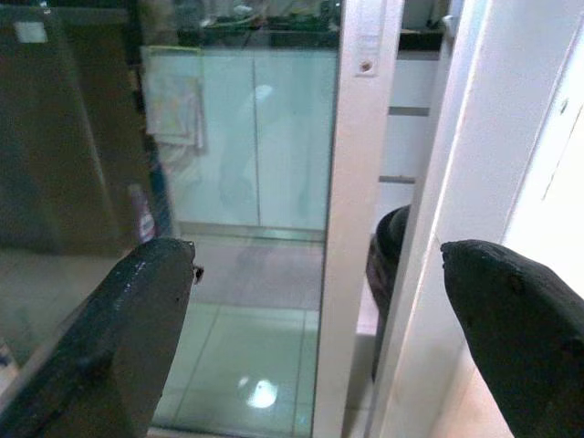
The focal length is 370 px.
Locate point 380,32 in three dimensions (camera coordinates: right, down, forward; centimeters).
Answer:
(7.2, -15.2, 30.4)

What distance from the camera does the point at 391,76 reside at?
0.315 m

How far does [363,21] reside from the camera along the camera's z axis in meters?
0.304

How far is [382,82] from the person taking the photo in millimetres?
321

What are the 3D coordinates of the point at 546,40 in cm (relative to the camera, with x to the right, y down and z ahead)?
(17.3, -12.0, 25.2)

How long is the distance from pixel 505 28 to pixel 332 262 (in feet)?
0.896

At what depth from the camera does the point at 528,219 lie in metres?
0.263

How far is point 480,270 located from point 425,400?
15.55 inches

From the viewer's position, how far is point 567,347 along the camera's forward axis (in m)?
0.062

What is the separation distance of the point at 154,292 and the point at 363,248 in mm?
350

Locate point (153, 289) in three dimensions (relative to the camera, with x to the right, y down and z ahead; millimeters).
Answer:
(-27, 15, 72)

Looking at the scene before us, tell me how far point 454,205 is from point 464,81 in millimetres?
111

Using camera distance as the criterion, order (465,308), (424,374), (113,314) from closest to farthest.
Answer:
(113,314) < (465,308) < (424,374)

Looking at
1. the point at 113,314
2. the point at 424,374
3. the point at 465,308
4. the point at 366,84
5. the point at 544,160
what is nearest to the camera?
the point at 113,314

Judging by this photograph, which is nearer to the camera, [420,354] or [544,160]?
[544,160]

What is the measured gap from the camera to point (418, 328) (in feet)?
1.399

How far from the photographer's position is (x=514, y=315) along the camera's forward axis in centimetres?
7.3

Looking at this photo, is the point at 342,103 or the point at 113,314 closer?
the point at 113,314

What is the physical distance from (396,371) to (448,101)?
0.339 metres

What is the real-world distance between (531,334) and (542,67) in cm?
25.7

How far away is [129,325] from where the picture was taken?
6.2 centimetres

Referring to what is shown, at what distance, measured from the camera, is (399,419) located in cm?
47.5

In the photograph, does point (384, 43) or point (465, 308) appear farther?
point (384, 43)
